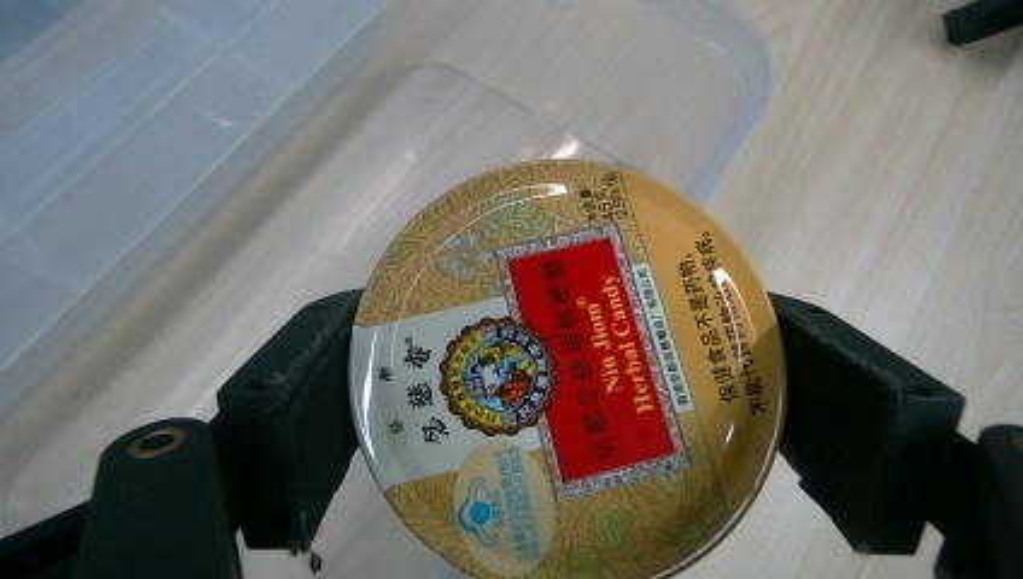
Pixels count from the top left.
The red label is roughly 1.4 cm across.
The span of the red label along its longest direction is 3.4 cm.
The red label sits 7.8 cm from the camera.
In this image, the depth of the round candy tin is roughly 8.0 cm.
